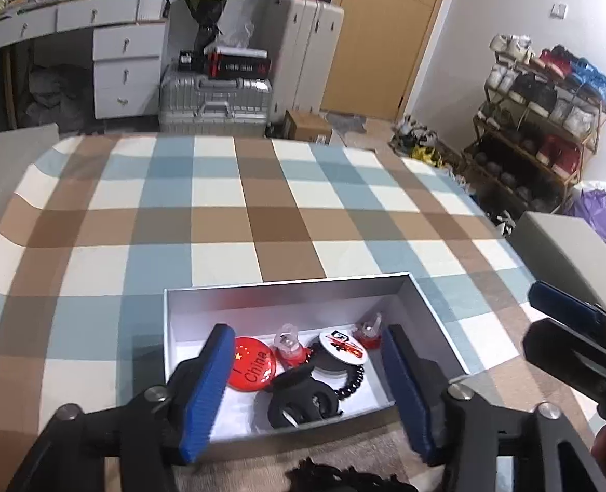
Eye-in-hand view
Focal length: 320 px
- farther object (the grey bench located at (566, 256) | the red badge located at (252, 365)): the grey bench
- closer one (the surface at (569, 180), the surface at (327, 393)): the surface at (327, 393)
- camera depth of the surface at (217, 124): 125.6 cm
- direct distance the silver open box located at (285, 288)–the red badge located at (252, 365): 6.2 cm
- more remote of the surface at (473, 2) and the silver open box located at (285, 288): the surface at (473, 2)
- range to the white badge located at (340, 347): 23.3 cm
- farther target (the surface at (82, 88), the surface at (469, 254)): the surface at (82, 88)
